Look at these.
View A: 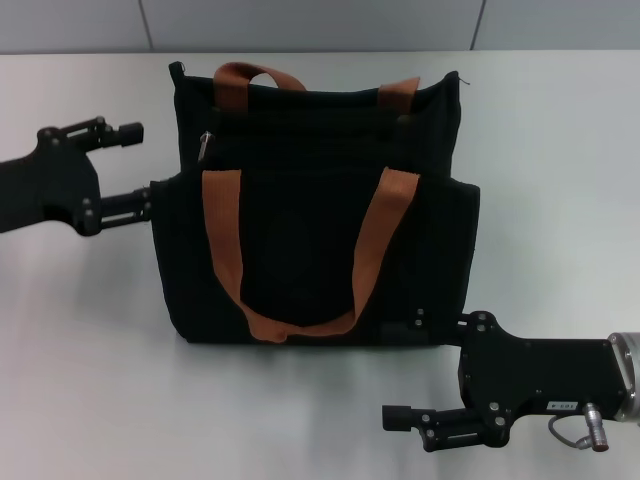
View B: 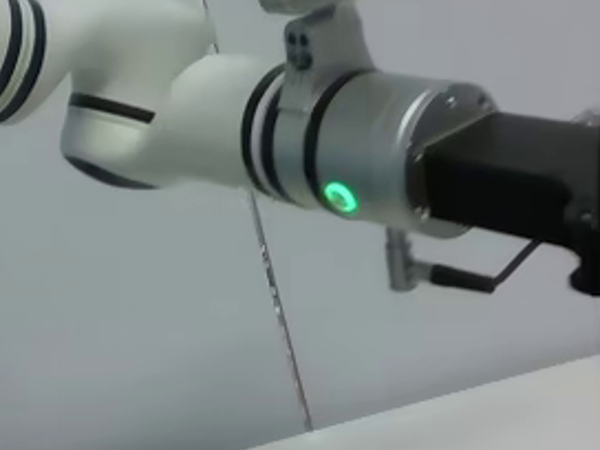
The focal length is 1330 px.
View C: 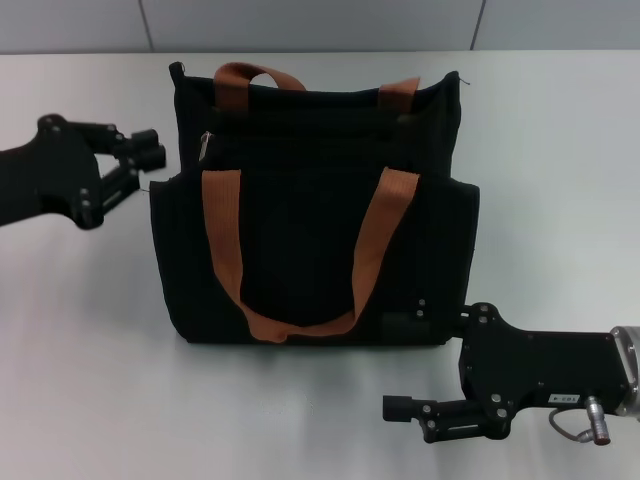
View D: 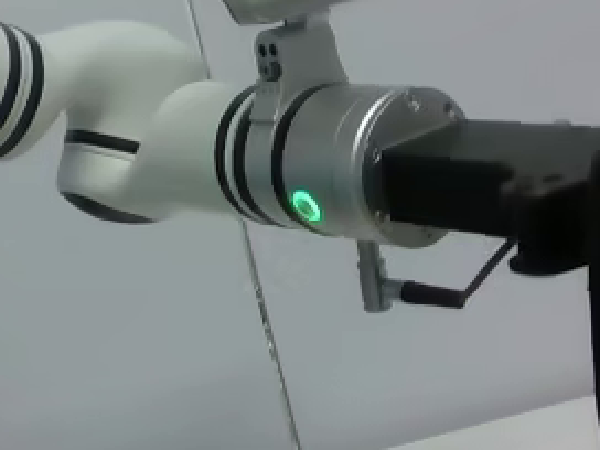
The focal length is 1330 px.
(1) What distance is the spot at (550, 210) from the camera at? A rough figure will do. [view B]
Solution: 0.46 m.
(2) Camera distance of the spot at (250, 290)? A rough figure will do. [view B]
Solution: 0.85 m.
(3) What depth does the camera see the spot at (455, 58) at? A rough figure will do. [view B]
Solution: 0.86 m.
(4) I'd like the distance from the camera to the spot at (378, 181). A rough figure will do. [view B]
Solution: 0.50 m.
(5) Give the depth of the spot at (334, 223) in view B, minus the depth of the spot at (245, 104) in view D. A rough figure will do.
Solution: 0.31 m.
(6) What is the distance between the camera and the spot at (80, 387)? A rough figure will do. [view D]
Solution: 0.83 m.
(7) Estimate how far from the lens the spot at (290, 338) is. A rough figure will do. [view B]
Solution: 0.86 m.
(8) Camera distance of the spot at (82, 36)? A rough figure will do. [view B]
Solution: 0.56 m.
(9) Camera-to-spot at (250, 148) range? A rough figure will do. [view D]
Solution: 0.53 m.
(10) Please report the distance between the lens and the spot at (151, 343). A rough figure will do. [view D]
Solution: 0.84 m.
